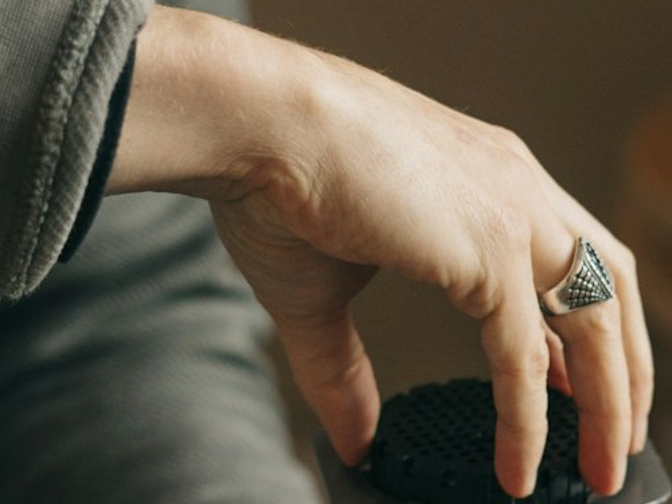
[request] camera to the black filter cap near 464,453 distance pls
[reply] about 908 millimeters
